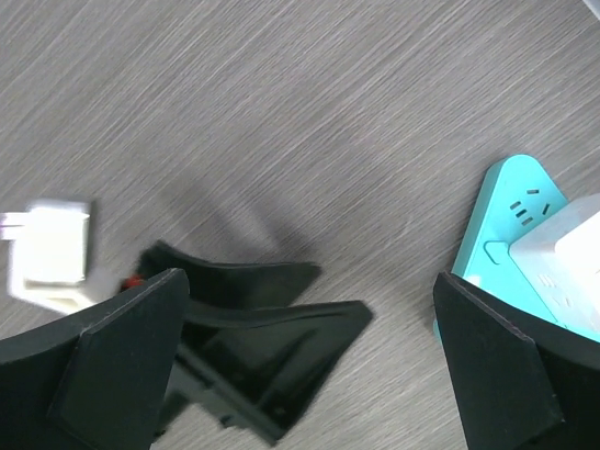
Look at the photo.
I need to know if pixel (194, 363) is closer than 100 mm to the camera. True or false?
false
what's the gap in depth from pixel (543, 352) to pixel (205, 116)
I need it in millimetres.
280 mm
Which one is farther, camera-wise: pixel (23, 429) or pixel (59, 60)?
pixel (59, 60)
